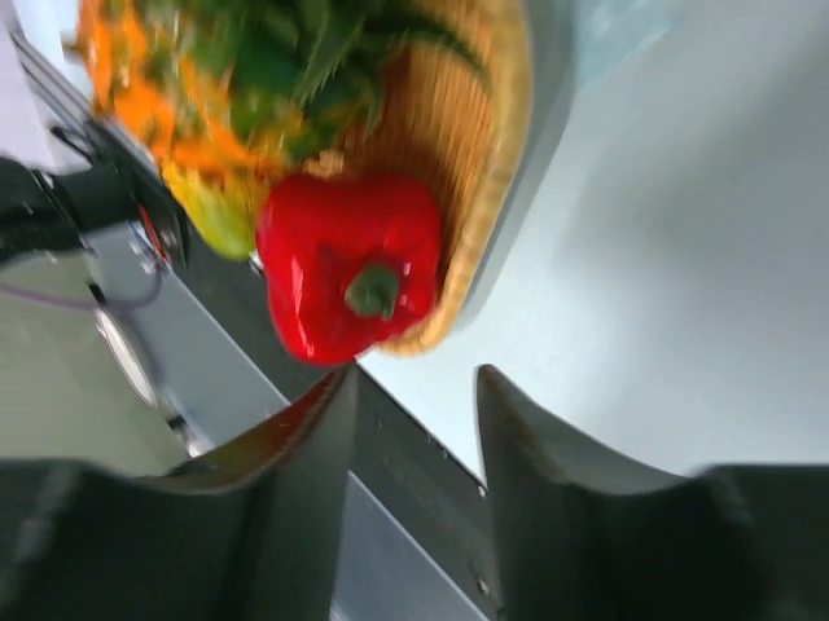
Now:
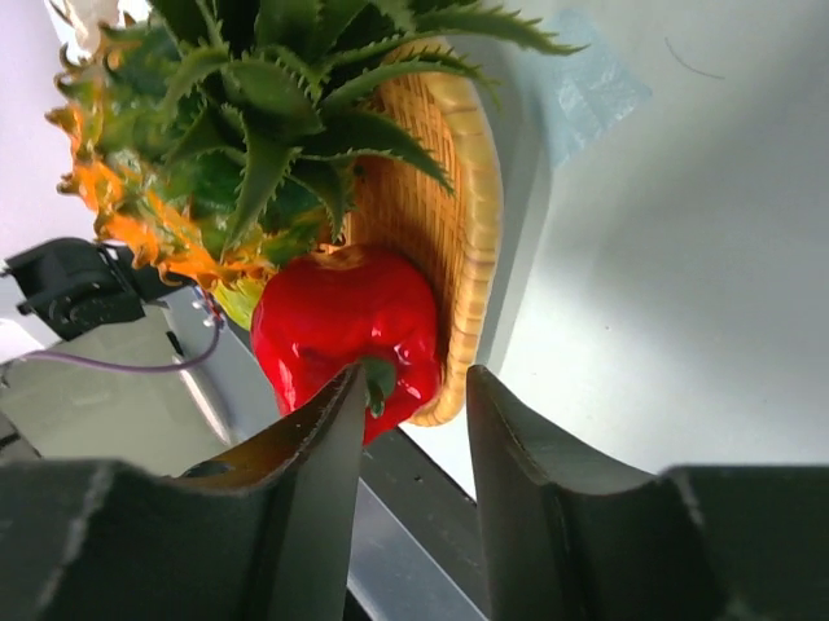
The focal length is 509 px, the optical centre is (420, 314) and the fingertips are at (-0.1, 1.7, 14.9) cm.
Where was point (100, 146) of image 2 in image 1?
[136, 0]
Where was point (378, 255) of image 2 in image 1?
[382, 175]
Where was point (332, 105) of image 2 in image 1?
out of view
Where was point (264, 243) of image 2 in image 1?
[287, 137]
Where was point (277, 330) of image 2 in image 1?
[293, 228]
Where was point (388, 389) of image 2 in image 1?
[392, 299]
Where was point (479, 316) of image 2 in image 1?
[486, 233]
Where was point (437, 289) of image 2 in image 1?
[441, 210]
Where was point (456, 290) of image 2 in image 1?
[466, 208]
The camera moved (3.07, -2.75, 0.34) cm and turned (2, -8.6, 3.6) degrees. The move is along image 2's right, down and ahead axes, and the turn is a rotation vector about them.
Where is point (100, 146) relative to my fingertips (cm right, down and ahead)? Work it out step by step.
Same point in image 1: (136, 0)
Lens distortion: small
Corrected for the turn = (136, 0) rotated by (-2, 8.6, -3.6) degrees = (217, 59)
Shift in x = 217 − 100 = 117 px
Pixels from centre = 217 − 420 = -203 px
Depth = (focal length × move right − pixels from centre × move ahead) ÷ shift = (509 × 3.07 − (-203) × 0.34) ÷ 117 = (1562.63 − (-69.02)) ÷ 117 = 1631.65 ÷ 117 = 13.9 cm
Right of the camera ≈ -8.9 cm
Down from the camera ≈ -4.7 cm
Offset = (right, down, depth) − fingertips = (-8.9, -4.7, 13.9) − (-0.1, 1.7, 14.9) = (-8.8, -6.4, -1.0) cm
Between the fingers? no
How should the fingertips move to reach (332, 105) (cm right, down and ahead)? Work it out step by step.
Same point in image 1: out of view, so can't triangulate
Estimated depth ≈ 13.3 cm
Right of the camera = (x − centre x) × depth ÷ focal length = (332 − 420) × 13.3 ÷ 509 = -2.3 cm
Down from the camera = (y − centre y) × depth ÷ focal length = (105 − 314) × 13.3 ÷ 509 = -5.5 cm
Offset = (right, down, depth) − fingertips = (-2.3, -5.5, 13.3) − (-0.1, 1.7, 14.9) = (-2.2, -7.2, -1.6) cm
Between the fingers? no
